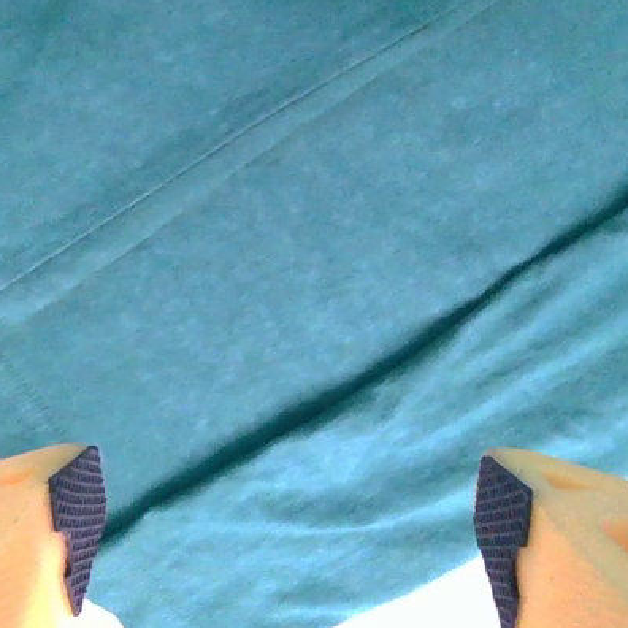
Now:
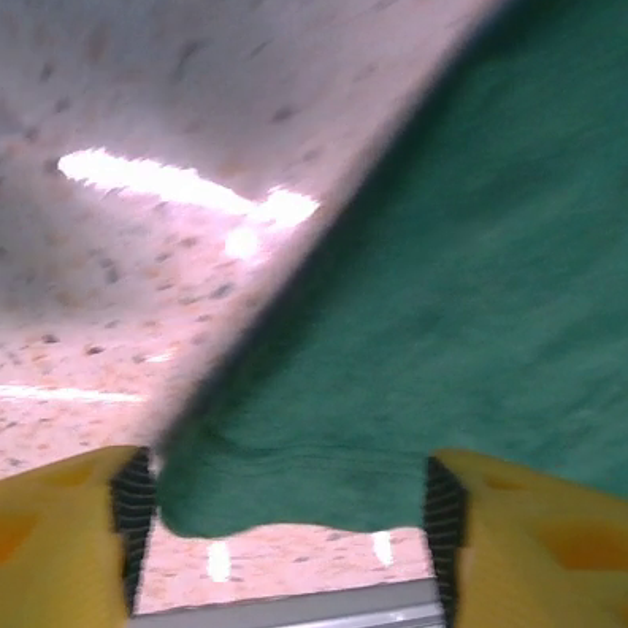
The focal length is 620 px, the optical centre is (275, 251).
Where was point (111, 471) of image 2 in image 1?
on the gripper
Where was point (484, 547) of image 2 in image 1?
on the gripper
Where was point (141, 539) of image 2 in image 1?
on the gripper
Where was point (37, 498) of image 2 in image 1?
on the gripper
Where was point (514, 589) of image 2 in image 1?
on the gripper
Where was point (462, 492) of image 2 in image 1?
on the gripper
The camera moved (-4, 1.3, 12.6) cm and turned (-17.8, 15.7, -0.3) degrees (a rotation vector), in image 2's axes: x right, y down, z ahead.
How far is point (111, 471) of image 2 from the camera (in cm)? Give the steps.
Same point in image 1: it moves with the camera, so can't triangulate
Depth by eye ≈ 7.9 cm
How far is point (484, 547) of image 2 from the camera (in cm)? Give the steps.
Same point in image 1: it moves with the camera, so can't triangulate
Depth by eye ≈ 6.9 cm
